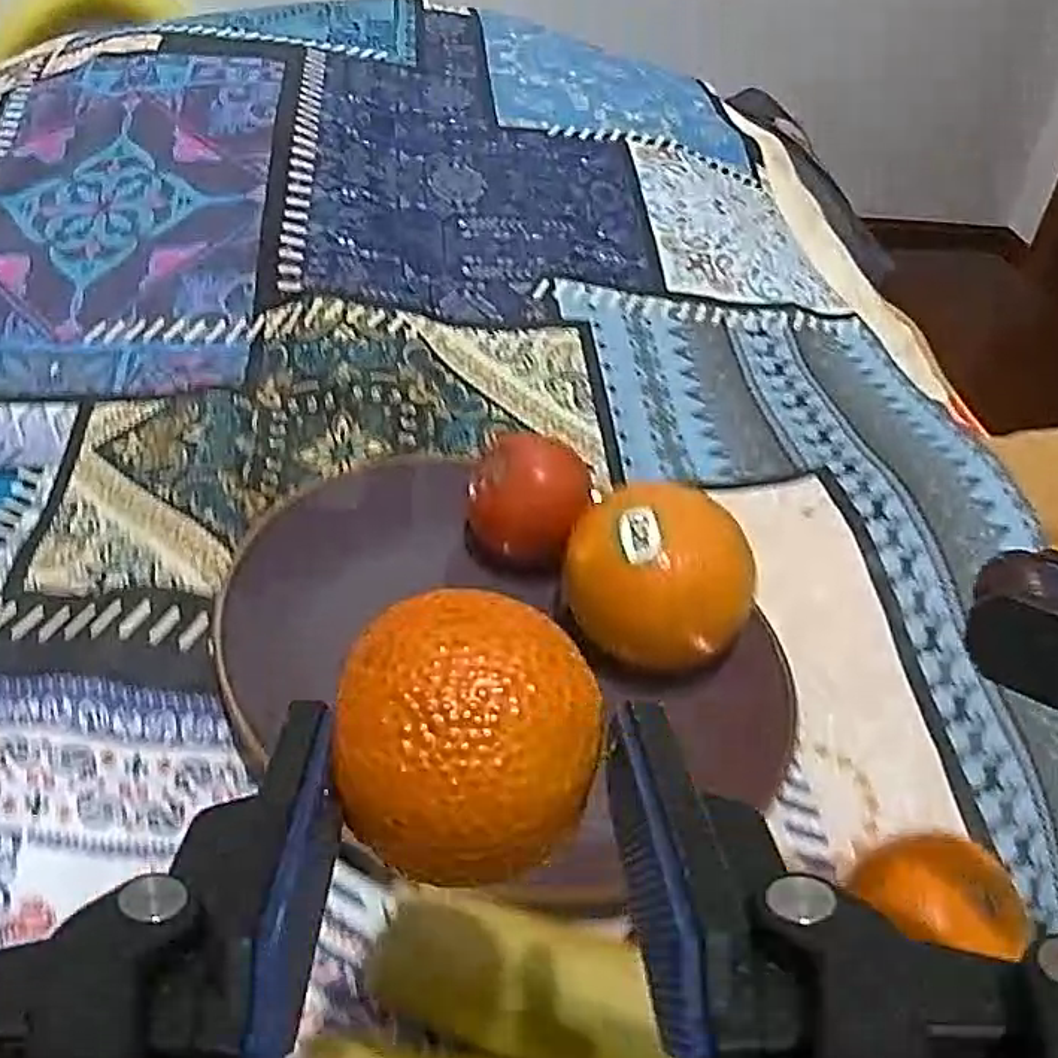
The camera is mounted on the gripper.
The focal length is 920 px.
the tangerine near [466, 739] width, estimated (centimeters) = 3.1
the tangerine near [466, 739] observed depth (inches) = 3.9
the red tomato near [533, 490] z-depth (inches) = 12.9
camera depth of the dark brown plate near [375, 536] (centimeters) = 33.5
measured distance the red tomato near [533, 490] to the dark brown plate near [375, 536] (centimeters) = 6.0
